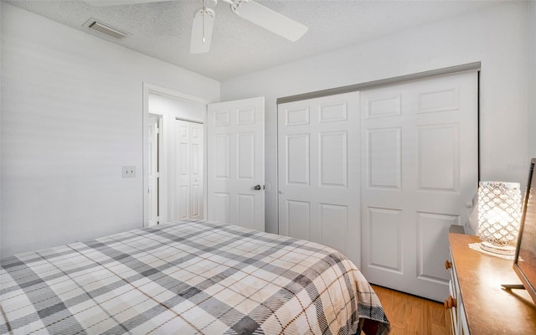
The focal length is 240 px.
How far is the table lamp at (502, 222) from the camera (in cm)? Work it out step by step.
Edges: (499, 181), (499, 254)
True size ≈ 34.9 cm
Apparent size = 254 - 181 = 73 px
Depth = focal length · true size / apparent size = 240 · 34.9 / 73 = 114.7 cm
